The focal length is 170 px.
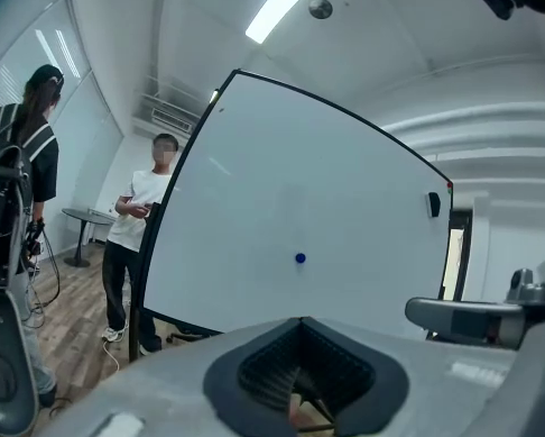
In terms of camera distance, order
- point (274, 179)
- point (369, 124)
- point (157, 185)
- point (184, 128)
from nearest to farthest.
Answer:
point (274, 179) < point (369, 124) < point (157, 185) < point (184, 128)

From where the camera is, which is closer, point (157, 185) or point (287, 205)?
point (287, 205)

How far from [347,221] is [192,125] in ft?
12.94

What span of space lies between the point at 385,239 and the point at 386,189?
8.01 inches

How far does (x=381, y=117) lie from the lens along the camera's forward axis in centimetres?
131.7

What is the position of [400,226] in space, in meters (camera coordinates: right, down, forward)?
(0.515, 0.026, 0.568)

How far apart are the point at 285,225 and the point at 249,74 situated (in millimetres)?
616

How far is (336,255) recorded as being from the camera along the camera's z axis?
52.0 centimetres

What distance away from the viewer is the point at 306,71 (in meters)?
1.66

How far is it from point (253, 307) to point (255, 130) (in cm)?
56.4

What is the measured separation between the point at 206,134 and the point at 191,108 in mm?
3427

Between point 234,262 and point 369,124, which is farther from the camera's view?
point 369,124

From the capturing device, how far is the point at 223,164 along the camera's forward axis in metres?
0.52

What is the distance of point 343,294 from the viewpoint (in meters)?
0.50

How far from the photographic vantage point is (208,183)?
1.648 ft

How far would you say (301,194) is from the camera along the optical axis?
20.93 inches

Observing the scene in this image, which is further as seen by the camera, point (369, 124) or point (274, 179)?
point (369, 124)

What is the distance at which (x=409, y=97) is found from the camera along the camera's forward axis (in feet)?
3.49

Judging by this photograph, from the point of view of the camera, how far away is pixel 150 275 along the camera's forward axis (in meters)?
0.45

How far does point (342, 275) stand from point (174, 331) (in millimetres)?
1779

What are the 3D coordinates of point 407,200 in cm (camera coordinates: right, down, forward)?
(57.2, -8.5, 58.9)

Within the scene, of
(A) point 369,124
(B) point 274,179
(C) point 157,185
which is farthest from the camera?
(C) point 157,185

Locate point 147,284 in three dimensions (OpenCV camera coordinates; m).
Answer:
(-0.386, 0.194, 0.442)
